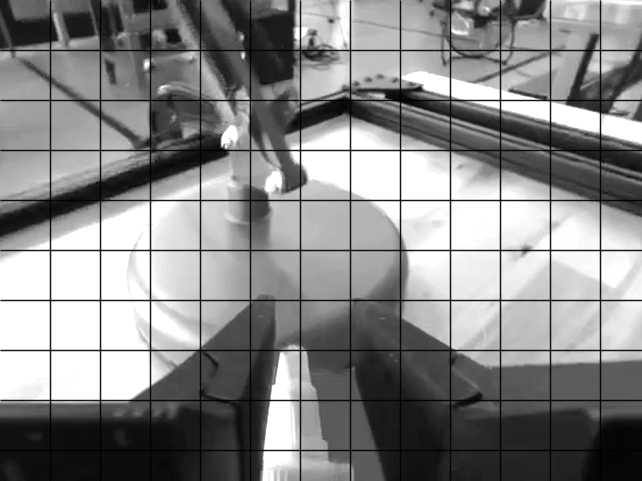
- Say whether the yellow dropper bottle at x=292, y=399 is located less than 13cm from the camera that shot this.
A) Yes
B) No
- A
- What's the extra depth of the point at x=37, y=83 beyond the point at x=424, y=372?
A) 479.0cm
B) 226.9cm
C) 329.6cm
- C
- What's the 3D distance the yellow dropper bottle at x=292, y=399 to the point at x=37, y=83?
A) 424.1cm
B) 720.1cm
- A
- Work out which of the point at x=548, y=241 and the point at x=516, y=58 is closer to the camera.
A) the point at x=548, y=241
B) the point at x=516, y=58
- A
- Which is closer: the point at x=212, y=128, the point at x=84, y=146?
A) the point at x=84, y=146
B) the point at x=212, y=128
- B
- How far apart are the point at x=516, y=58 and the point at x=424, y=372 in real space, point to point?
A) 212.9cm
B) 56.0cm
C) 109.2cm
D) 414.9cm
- D
